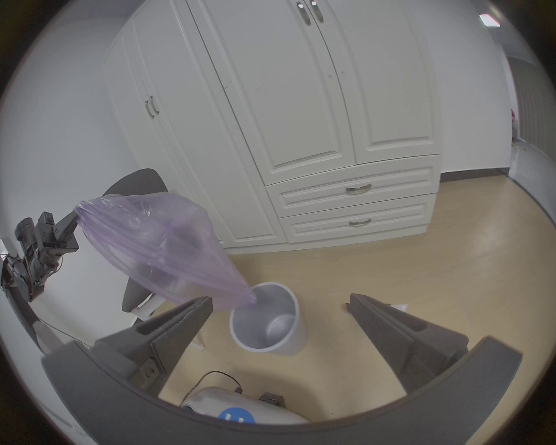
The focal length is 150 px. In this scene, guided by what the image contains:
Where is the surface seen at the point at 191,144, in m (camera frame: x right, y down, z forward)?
(-0.407, -0.372, 0.600)

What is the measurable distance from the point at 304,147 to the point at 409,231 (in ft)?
2.29

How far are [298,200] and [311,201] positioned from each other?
0.196 ft

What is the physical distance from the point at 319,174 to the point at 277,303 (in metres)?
0.54

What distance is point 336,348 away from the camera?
429 mm

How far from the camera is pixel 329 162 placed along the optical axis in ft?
1.80

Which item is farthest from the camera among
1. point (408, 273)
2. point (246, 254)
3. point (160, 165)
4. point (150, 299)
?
point (246, 254)

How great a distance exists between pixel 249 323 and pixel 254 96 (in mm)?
835

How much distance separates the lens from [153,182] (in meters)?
0.59

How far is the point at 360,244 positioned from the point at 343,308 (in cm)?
37.5

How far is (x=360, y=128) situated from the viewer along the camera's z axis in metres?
0.44

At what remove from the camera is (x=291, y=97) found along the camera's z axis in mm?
429

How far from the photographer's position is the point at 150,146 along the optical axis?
2.081 ft

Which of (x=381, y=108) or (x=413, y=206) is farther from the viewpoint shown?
(x=413, y=206)

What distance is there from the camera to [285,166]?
1.957 ft

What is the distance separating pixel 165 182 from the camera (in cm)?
77.4

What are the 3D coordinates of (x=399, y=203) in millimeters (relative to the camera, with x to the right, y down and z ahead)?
(553, -88, 570)

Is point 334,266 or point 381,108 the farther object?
point 334,266

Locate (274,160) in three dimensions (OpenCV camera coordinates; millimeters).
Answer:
(-16, -255, 591)

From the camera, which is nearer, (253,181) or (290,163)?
(290,163)

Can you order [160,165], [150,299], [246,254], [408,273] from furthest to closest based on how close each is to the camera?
[246,254]
[160,165]
[408,273]
[150,299]

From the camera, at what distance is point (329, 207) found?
0.67 m

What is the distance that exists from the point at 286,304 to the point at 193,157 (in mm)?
784
